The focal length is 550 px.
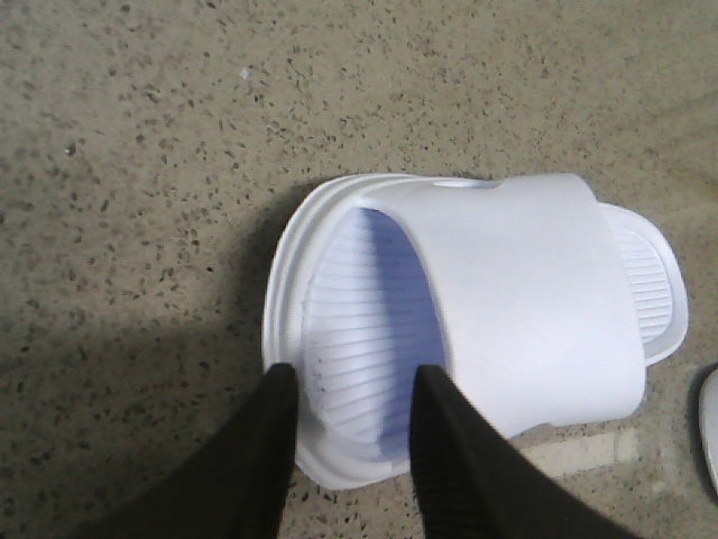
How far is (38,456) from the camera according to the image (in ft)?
0.435

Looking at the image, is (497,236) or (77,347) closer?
(77,347)

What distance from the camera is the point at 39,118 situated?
149mm

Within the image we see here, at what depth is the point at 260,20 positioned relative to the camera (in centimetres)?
20.0

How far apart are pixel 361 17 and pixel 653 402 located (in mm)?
248

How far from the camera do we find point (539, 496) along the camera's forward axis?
0.071 m

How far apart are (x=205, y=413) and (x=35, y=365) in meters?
0.045

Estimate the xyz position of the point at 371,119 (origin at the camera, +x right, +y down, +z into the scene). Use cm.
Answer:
(0.5, -5.1, 22.1)

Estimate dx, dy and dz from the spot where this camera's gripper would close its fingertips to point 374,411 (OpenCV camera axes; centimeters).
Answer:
(0.5, 1.5, 4.6)

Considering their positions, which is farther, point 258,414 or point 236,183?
point 236,183

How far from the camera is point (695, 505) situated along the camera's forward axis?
1.000 feet

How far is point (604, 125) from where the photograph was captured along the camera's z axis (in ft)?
1.093

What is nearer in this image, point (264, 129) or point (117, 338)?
point (117, 338)

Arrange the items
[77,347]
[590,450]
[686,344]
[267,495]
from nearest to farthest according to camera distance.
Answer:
[267,495], [77,347], [590,450], [686,344]

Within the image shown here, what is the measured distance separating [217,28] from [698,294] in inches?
13.15

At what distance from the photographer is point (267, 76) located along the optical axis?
0.643 ft

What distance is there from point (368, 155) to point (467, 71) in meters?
0.084

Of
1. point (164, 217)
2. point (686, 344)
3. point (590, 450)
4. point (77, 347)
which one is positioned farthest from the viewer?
point (686, 344)

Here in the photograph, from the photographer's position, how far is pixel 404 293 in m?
0.174

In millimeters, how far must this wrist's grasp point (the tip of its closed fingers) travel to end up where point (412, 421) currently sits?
16

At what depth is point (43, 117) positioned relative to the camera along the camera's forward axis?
150mm

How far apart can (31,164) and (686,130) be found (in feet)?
1.369

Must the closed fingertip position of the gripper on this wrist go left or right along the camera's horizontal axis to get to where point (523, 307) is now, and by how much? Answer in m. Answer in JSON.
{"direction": "right", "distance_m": 0.052}

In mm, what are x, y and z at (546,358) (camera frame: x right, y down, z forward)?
(59, 35, 174)

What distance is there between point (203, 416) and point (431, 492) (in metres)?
0.077

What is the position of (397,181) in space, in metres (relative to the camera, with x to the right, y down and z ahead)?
(0.013, -0.023, 0.193)

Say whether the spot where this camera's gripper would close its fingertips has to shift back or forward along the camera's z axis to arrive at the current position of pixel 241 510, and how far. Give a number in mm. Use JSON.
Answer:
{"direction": "back", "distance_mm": 46}
